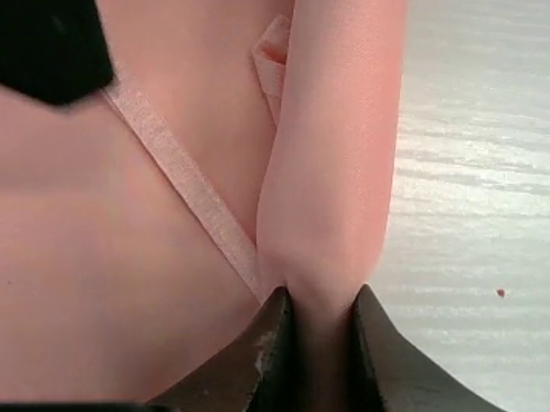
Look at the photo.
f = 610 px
**Question:** Depth estimate for the spot at pixel column 300, row 327, please.
A) 13.7 centimeters
B) 7.1 centimeters
**Answer:** A) 13.7 centimeters

**Question:** Please determine how far apart the spot at pixel column 23, row 224 and the napkin near column 340, row 130 are.
A) 14.0 centimeters
B) 5.2 centimeters
C) 8.6 centimeters
D) 22.8 centimeters
**Answer:** C) 8.6 centimeters

**Question:** i need the depth for the napkin near column 340, row 130
A) 22.8 centimeters
B) 35.5 centimeters
C) 14.7 centimeters
D) 9.4 centimeters
**Answer:** C) 14.7 centimeters

**Question:** How far back from the lens is the spot at pixel column 357, row 297?
A) 13.9 centimeters
B) 49.9 centimeters
C) 26.3 centimeters
**Answer:** A) 13.9 centimeters

**Question:** Less than 20 centimeters from the camera: is that where the spot at pixel column 215, row 70 is?
A) Yes
B) No
**Answer:** A) Yes

